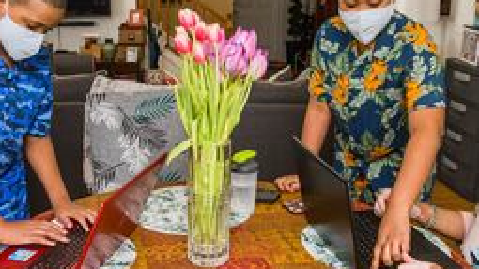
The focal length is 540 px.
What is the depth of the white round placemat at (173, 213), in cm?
145.5
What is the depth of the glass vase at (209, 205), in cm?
115.0
